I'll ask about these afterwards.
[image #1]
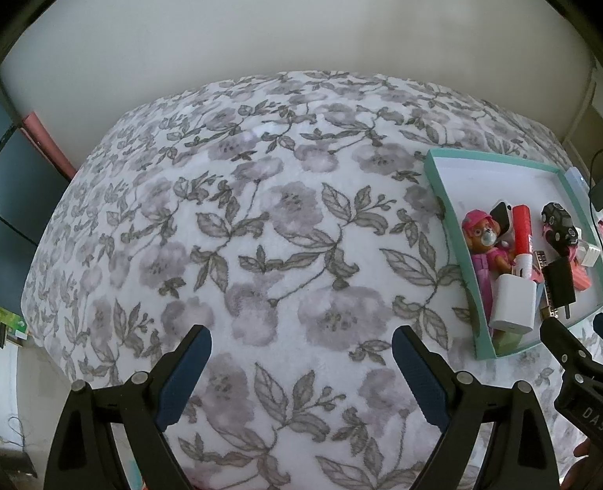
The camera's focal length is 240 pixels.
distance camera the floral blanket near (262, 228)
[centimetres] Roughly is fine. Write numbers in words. twenty-five centimetres
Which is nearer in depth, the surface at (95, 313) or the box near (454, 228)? the box near (454, 228)
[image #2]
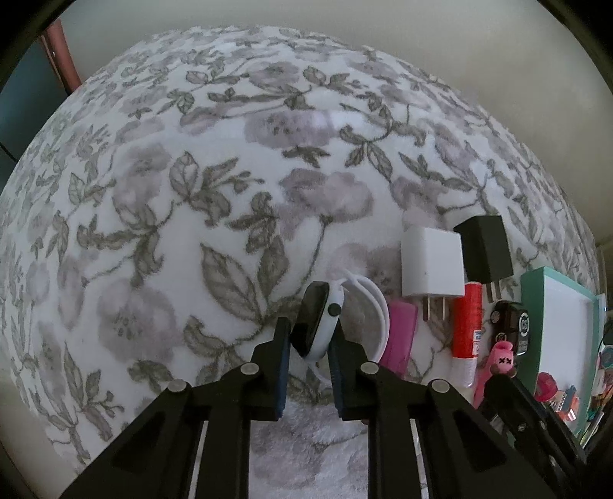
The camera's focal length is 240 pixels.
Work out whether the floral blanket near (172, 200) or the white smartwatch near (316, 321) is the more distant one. the floral blanket
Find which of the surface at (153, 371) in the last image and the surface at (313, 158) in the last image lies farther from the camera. the surface at (313, 158) in the last image
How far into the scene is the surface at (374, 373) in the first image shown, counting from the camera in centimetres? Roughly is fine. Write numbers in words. seventeen centimetres
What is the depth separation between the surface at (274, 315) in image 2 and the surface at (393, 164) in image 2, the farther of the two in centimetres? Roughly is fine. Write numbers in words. four centimetres
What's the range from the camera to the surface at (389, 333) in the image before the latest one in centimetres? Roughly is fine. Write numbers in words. eighteen centimetres
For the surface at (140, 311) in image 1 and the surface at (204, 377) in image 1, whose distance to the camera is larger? the surface at (140, 311) in image 1
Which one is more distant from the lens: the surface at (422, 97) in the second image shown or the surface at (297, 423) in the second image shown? the surface at (422, 97) in the second image shown
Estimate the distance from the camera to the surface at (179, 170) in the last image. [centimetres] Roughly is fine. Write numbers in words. fifteen centimetres
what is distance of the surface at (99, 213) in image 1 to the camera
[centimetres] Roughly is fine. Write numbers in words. thirty-two centimetres
